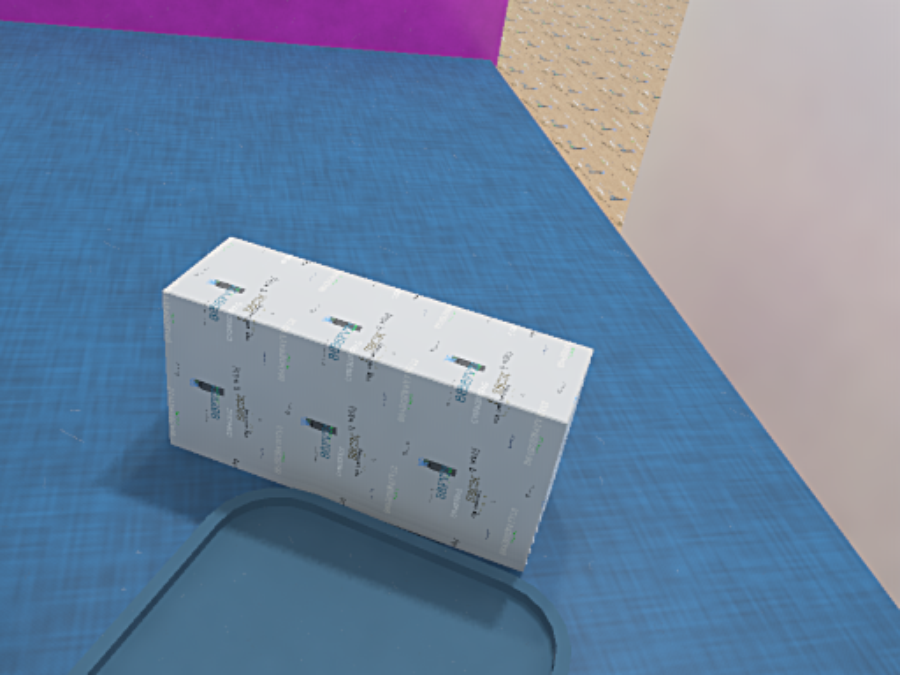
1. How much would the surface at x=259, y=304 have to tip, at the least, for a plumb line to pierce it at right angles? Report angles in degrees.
0°
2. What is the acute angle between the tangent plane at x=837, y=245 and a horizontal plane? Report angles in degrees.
90°
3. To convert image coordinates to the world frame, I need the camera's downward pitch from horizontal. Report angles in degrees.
35°
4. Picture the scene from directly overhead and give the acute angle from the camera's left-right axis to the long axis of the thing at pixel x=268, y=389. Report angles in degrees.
19°
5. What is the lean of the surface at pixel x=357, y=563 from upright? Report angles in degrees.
90°
